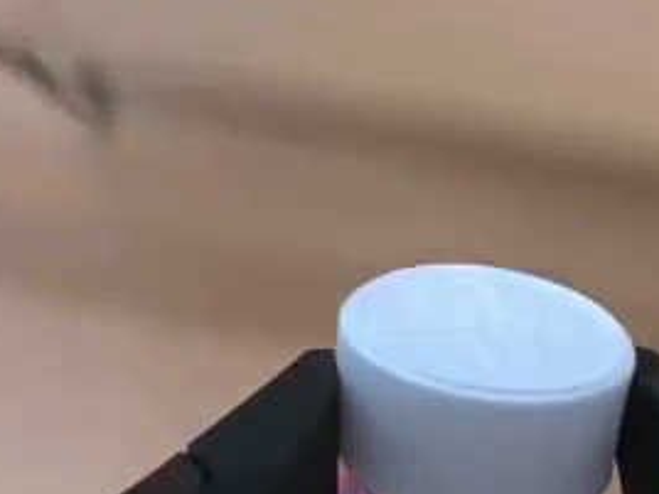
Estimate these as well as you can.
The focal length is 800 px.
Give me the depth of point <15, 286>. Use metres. about 0.295 metres
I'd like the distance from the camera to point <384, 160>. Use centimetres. about 26.3 centimetres
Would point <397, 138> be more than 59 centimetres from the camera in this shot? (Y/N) N
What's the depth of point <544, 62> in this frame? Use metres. about 0.208 metres
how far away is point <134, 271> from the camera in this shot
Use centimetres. about 28.2 centimetres
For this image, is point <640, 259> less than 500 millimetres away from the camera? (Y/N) Y
